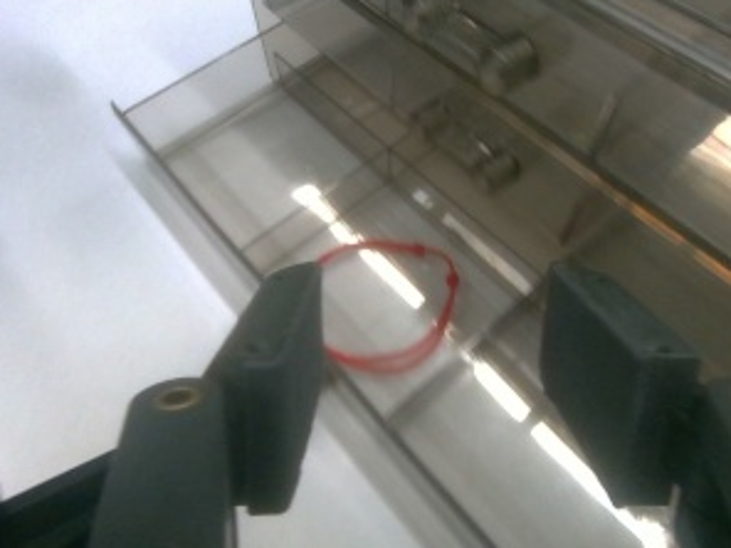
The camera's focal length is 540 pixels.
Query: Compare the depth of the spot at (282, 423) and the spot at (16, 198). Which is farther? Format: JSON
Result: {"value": "spot at (16, 198)"}
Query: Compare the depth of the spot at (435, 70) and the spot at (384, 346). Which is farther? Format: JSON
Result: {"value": "spot at (384, 346)"}
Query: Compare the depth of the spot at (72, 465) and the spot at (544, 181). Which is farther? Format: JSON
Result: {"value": "spot at (72, 465)"}
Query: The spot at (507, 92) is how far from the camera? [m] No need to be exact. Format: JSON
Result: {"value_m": 0.11}
